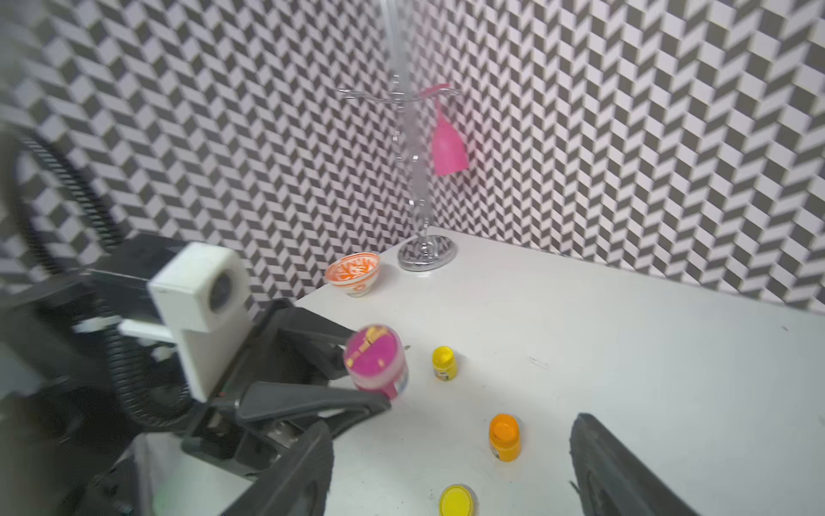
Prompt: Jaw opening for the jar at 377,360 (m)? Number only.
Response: 0.038

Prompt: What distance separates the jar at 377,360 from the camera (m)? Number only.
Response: 0.162

